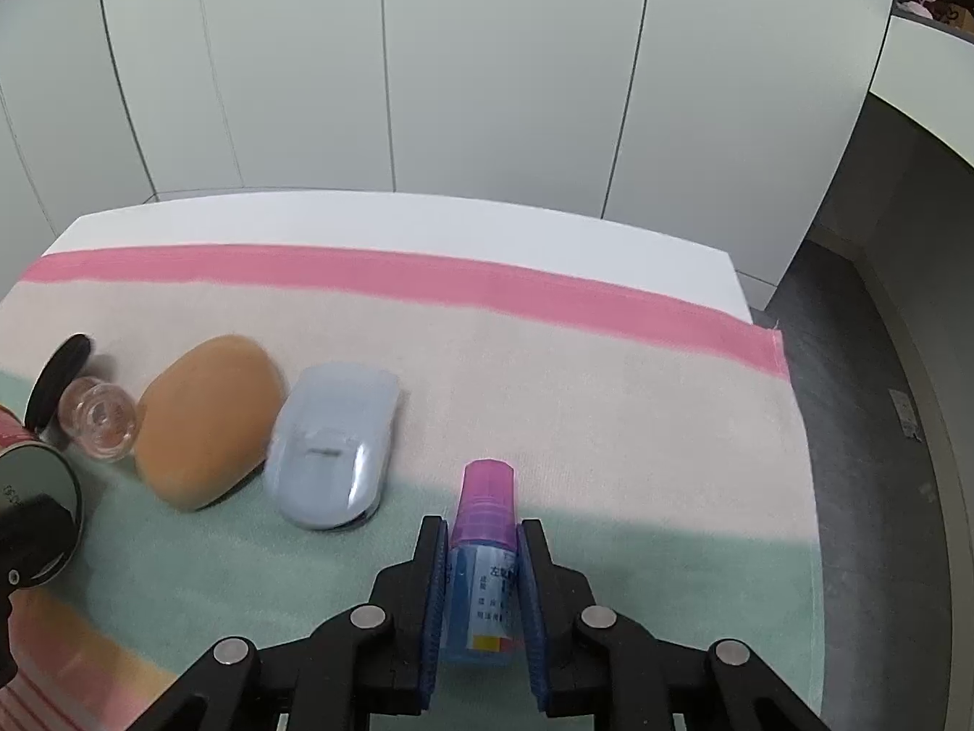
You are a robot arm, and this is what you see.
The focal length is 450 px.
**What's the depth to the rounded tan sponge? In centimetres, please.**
12.7

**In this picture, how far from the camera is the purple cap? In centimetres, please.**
11.9

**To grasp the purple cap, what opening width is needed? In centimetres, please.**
1.5

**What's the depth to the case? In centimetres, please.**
12.9

